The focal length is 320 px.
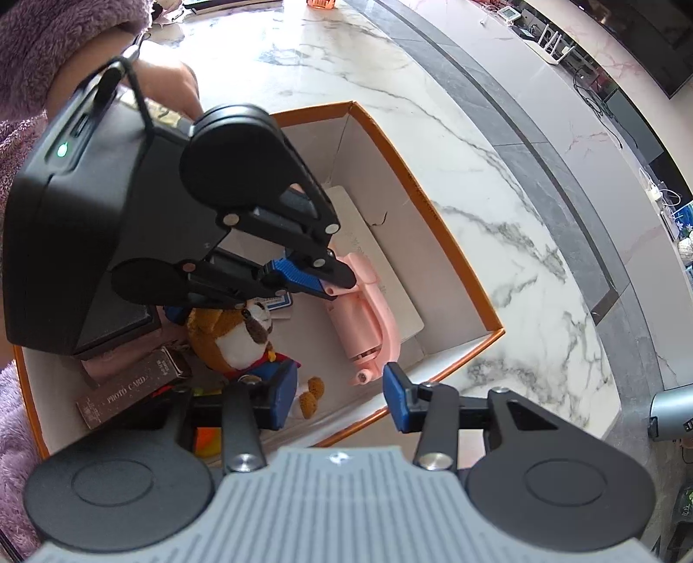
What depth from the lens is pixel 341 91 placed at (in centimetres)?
41.8

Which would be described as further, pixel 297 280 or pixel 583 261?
pixel 583 261

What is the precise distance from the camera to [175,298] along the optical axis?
0.621ft

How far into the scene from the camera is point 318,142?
0.27 metres

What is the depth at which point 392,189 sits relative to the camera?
259 millimetres

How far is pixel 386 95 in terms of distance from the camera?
17.17 inches

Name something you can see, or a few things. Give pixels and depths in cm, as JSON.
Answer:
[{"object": "flat white slab", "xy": [381, 260], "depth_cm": 29.3}, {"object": "orange-rimmed white box", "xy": [412, 184], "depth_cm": 23.7}]

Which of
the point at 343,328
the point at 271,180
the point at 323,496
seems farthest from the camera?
the point at 343,328

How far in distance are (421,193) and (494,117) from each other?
1.32m

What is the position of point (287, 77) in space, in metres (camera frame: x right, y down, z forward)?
(-0.078, -0.324, 0.408)

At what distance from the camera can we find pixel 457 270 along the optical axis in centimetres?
23.0

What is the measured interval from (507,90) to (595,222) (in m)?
0.81

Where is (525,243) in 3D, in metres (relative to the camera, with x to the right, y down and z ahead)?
(0.255, -0.069, 0.393)

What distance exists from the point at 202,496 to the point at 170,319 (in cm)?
19.6

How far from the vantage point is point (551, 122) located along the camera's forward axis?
3.776 feet

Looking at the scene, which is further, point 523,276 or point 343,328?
point 523,276

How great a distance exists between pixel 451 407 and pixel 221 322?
0.17 m

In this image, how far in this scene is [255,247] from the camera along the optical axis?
0.30 m
